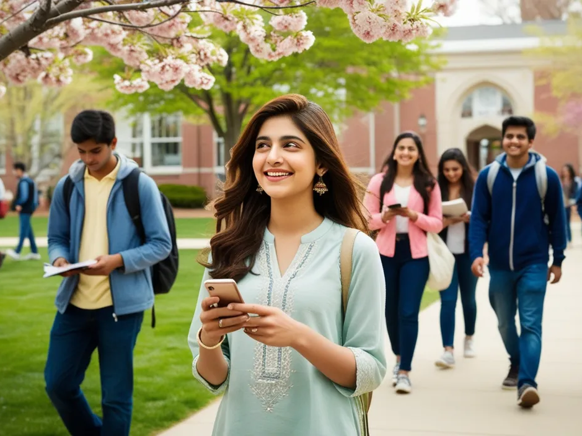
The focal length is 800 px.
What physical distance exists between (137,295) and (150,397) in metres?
1.90

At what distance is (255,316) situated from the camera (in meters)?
2.31

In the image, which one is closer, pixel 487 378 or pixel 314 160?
pixel 314 160

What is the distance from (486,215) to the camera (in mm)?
6233

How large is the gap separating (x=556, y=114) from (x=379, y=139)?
9508mm

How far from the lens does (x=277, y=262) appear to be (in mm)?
2576

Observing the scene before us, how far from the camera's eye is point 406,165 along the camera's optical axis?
263 inches

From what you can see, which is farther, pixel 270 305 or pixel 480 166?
pixel 480 166

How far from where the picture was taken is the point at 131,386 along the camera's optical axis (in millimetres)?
4314

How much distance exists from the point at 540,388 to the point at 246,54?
19.5 m

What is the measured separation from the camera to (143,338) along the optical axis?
845 cm

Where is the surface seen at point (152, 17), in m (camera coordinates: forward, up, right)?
(6.00, 1.51, -1.04)

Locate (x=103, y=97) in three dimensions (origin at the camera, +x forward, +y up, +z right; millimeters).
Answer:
(38136, 5781, -9006)

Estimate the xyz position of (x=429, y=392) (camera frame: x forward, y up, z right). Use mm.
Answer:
(6280, -1383, 1092)

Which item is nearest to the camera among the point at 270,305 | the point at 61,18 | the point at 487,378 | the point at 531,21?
the point at 270,305

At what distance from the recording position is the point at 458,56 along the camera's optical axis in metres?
42.7

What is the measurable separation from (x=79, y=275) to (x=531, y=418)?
3228mm

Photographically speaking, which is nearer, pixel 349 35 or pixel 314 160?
pixel 314 160

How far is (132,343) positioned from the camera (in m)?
4.37

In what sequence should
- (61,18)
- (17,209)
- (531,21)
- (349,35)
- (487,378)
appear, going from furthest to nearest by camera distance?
(531,21) → (349,35) → (17,209) → (487,378) → (61,18)

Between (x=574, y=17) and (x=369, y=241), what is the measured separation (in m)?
32.8

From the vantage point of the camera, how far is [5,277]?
13.8 m

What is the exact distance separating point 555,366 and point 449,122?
1449 inches
